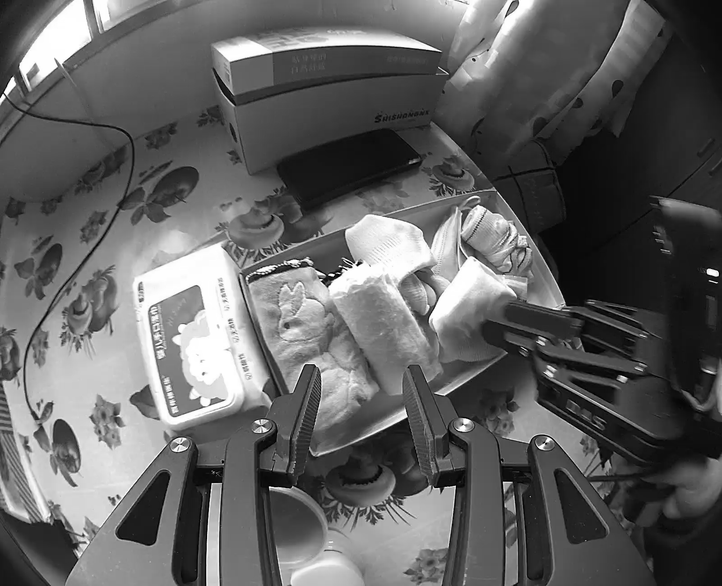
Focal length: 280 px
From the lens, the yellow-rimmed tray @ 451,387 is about 20.1 centimeters away.
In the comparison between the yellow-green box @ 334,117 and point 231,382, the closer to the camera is point 231,382.
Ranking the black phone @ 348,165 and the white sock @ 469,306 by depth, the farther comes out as the black phone.
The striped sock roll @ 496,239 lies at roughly 23.1 centimeters from the camera.
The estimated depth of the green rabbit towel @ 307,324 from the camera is 17.1 centimeters.
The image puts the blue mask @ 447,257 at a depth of 24.1 centimeters.
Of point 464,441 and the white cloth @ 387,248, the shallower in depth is point 464,441.
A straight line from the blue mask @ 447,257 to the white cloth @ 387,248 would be 6.7 centimeters long.
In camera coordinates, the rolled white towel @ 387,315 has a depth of 18.2 centimeters.
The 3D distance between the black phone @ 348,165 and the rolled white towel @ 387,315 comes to 19.6 centimeters.
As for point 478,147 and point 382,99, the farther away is point 478,147.
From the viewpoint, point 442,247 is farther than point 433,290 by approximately 4.1 centimeters.
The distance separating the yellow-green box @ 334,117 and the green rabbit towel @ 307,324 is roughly 24.0 centimeters.
